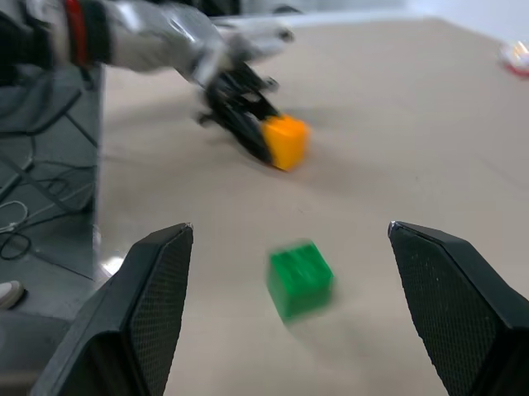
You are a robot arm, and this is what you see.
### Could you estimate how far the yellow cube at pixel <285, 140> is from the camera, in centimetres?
30.5 cm.

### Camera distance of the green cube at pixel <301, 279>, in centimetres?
18.8 cm.

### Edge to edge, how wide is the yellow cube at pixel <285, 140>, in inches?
1.6 in.

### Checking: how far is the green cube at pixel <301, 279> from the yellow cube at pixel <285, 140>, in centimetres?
15.4 cm.

